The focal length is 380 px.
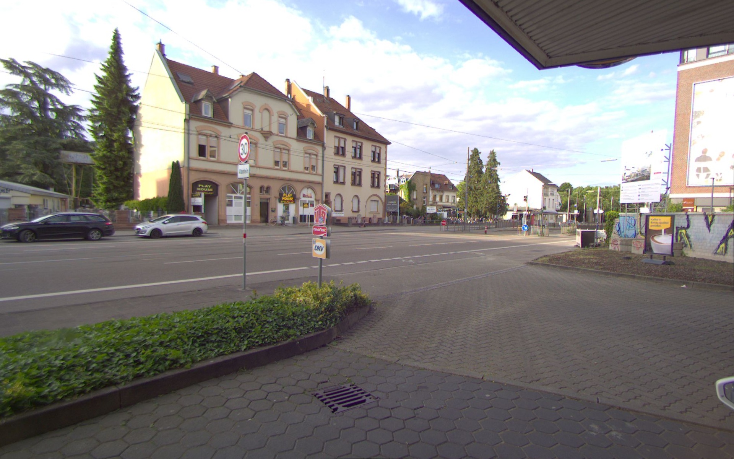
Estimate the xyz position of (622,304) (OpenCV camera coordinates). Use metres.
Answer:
(4.65, 1.28, 6.92)

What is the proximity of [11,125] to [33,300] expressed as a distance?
7117 centimetres

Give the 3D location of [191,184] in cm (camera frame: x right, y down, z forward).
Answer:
(-1577, -402, 3332)

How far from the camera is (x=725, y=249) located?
551 inches

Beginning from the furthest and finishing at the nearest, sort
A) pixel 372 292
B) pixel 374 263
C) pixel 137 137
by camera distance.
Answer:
pixel 137 137, pixel 374 263, pixel 372 292

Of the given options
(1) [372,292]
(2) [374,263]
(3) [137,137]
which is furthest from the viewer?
(3) [137,137]

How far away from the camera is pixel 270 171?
39177mm

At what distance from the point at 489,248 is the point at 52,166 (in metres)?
69.7

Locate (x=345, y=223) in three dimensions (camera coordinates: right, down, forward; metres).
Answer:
(-2.90, -0.99, 44.62)

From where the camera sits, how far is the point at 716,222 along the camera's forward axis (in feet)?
47.6

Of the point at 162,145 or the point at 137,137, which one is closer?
the point at 162,145

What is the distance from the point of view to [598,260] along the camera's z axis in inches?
483

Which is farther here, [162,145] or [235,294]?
[162,145]

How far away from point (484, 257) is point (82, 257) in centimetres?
1476

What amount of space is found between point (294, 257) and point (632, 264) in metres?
11.0

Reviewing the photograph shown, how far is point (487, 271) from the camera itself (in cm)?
1166

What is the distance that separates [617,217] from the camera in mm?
21335

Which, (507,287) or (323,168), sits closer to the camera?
(507,287)

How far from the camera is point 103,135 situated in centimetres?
3910

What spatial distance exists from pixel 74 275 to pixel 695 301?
13.8m

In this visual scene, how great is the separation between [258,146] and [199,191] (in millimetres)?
9058

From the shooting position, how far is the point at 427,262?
14.0 meters

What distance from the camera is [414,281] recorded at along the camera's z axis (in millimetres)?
10022
